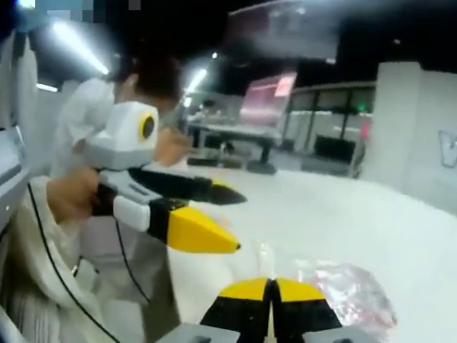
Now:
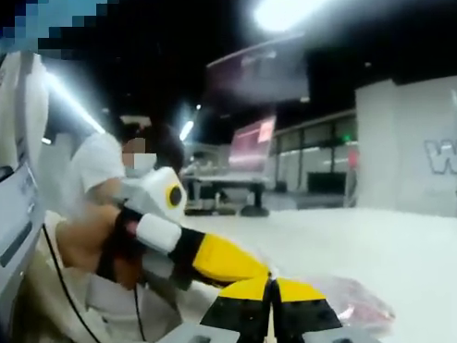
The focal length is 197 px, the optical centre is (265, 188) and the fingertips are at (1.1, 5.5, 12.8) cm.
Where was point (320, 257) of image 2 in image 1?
[326, 230]
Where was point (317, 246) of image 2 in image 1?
[323, 217]
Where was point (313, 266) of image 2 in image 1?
[318, 240]
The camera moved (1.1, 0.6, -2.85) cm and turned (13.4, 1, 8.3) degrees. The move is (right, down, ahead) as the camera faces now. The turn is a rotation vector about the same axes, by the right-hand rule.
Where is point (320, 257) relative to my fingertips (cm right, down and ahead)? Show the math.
In image 1: (326, 230)
Lens distortion: too large to triangulate
Depth ≈ 30.7 cm
Right of the camera ≈ 9.2 cm
Down from the camera ≈ 11.6 cm
Offset = (right, down, depth) − fingertips = (9.2, 11.6, 30.7) − (1.1, 5.5, 12.8) = (8.1, 6.1, 17.9) cm
Between the fingers? no
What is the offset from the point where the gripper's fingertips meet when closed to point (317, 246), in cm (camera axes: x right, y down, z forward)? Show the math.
In image 1: (323, 217)
Lens distortion: too large to triangulate
Depth ≈ 36.6 cm
Right of the camera ≈ 10.2 cm
Down from the camera ≈ 11.4 cm
Offset = (right, down, depth) − fingertips = (10.2, 11.4, 36.6) − (1.1, 5.5, 12.8) = (9.1, 5.9, 23.8) cm
Between the fingers? no
